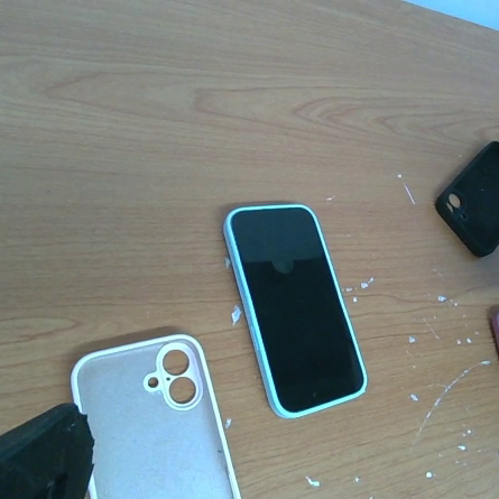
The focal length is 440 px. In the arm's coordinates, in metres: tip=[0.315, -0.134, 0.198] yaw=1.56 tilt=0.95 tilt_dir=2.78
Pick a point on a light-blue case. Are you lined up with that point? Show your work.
Light-blue case: at (250, 313)
Spot straight below the gripper: (153, 455)
Error right in the image ~ 0.050 m
Error up in the image ~ 0.089 m
Image right, in the arm's axes = (cos(yaw), sin(yaw)) = (cos(1.56), sin(1.56)) = (0.011, 1.000)
Image up, in the arm's axes = (-sin(yaw), cos(yaw)) = (-1.000, 0.011)
Move = error right * image right + error up * image up = 0.050 * (0.011, 1.000) + 0.089 * (-1.000, 0.011) = (-0.088, 0.051) m
Target = tip + move = (0.315, -0.134) + (-0.088, 0.051) = (0.227, -0.083) m
Length of the move = sqrt((-0.088)**2 + 0.051**2) = 0.102 m
Lined up (within 0.02 m)? 0.102 >= 0.02, so no
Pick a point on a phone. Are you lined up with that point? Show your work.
Phone: at (307, 352)
Spot straight below the gripper: (153, 455)
Error right in the image ~ 0.092 m
Error up in the image ~ 0.067 m
Image right, in the arm's axes = (cos(yaw), sin(yaw)) = (cos(1.56), sin(1.56)) = (0.011, 1.000)
Image up, in the arm's axes = (-sin(yaw), cos(yaw)) = (-1.000, 0.011)
Move = error right * image right + error up * image up = 0.092 * (0.011, 1.000) + 0.067 * (-1.000, 0.011) = (-0.066, 0.093) m
Target = tip + move = (0.315, -0.134) + (-0.066, 0.093) = (0.249, -0.041) m
Length of the move = sqrt((-0.066)**2 + 0.093**2) = 0.114 m
Lined up (within 0.02 m)? 0.114 >= 0.02, so no
